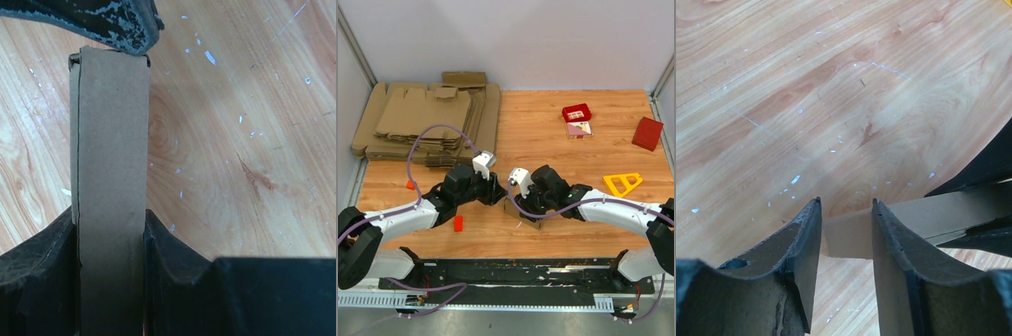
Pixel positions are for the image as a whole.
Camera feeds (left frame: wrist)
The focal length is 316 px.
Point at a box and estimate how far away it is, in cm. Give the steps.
Position in the image: (110, 147)
Opposite edges: (71, 199), (145, 199)
Size in the image = 145 − 71 = 74 px
True size ≈ 2.4 cm
Distance from the camera = focal length × true size / size in the image = 316 × 2.4 / 74 = 10.2 cm
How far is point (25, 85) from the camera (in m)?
0.190
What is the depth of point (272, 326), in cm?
3.0
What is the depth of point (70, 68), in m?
0.103
